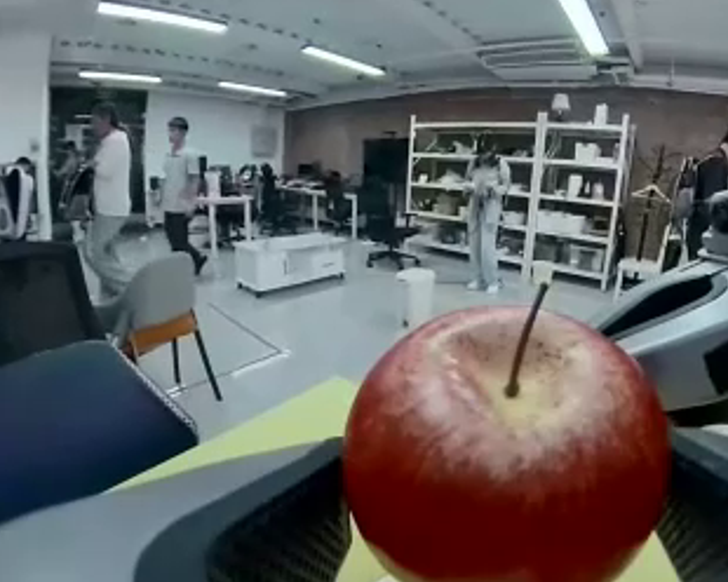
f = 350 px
### I want to know how far the point at [456, 282] is from the camera.
~3.72 meters.

### depth of the point at [318, 268]
~3.68 meters.

### How far does the apple located at [506, 465] lie from the point of view of this shot?
~0.05 meters.

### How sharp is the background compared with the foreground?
Background is blurrier

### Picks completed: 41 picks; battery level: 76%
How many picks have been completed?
41 picks have been completed.

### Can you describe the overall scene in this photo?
A gripper holds a piece of fruit close to the camera in an office or lab-like room. Behind it are chairs, desks, a low white cabinet and white shelving filled with items. Several people are standing or walking around the room.

### Find the depth of the point at [261, 252].
~3.25 meters.

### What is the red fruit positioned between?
The red apple is between the dark, textured jaws of the gripper.

